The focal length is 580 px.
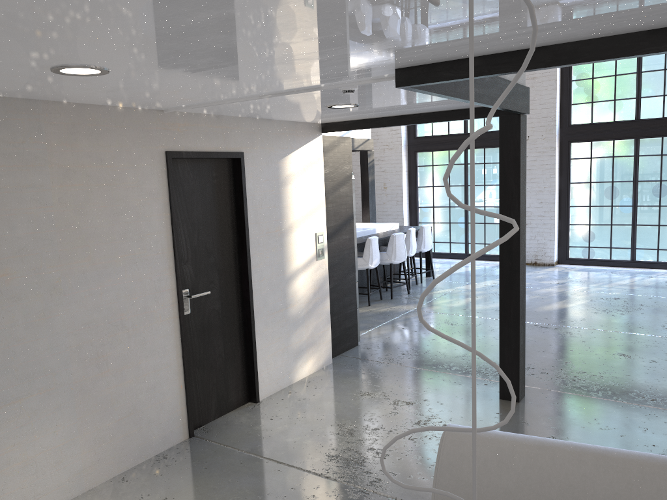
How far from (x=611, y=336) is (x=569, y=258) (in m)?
4.76

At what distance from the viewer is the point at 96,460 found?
3511 mm

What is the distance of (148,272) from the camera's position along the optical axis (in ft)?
12.4

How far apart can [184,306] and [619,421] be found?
3.19 m

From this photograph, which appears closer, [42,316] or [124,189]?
[42,316]

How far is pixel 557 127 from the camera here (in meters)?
10.2

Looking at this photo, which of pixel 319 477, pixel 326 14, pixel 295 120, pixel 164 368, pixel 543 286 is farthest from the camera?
pixel 543 286

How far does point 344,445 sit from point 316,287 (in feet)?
5.80

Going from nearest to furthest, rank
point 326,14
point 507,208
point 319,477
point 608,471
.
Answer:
point 326,14 → point 608,471 → point 319,477 → point 507,208

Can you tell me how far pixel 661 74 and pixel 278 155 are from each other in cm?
772

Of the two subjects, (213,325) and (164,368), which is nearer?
(164,368)

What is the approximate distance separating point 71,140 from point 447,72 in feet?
7.00

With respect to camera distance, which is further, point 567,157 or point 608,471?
point 567,157

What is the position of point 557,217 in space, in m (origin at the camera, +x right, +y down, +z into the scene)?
(4.09, -0.75, 10.52)

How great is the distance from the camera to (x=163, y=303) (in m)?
3.88

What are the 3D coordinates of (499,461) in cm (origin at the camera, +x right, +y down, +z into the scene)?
(62, 76, 218)

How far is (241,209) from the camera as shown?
4.49 meters

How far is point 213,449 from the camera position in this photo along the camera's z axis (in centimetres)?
393

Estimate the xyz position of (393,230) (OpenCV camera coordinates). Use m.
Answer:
(0.98, -0.47, 9.50)

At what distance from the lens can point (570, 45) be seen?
223 centimetres

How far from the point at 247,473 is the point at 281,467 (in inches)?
8.2

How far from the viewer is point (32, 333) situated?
3145mm

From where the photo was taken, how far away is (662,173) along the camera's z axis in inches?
378
